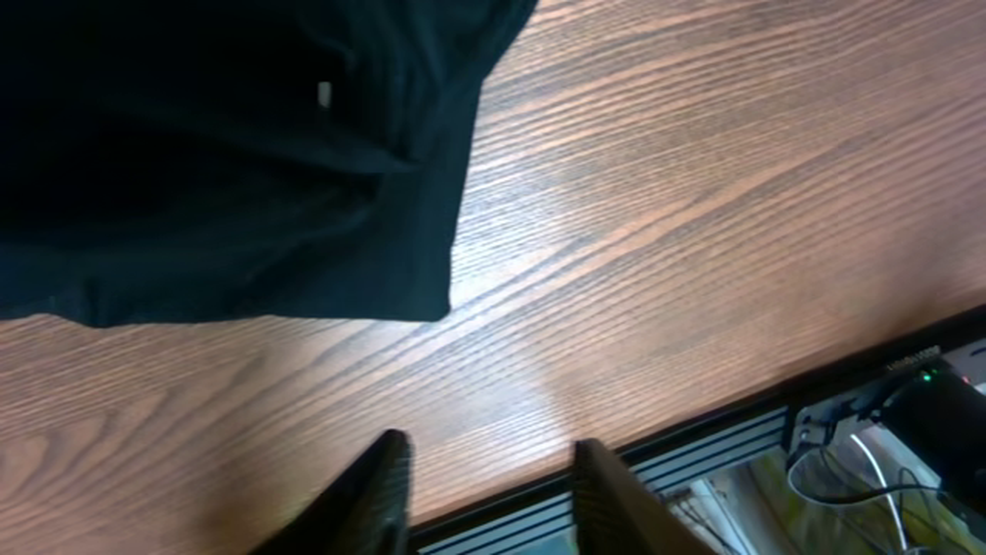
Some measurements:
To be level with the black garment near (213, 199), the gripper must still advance 12 centimeters.
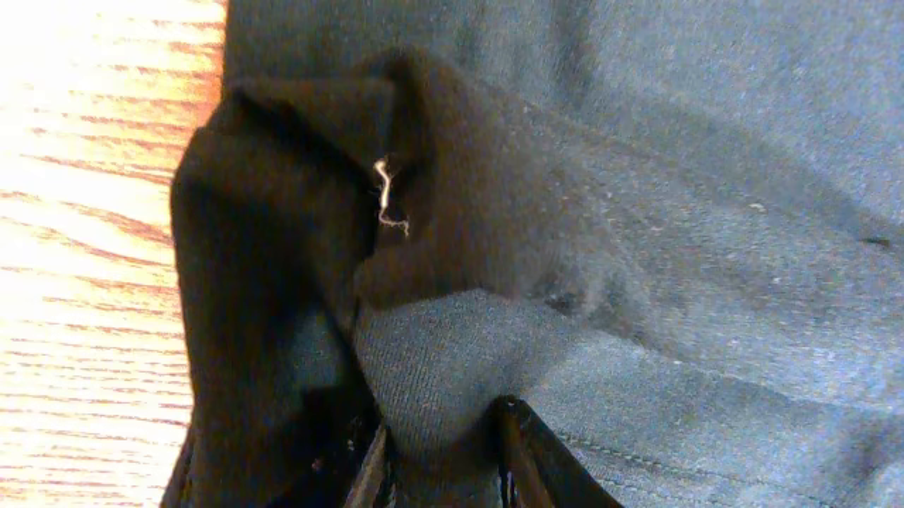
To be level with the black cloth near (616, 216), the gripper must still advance 3 centimeters.
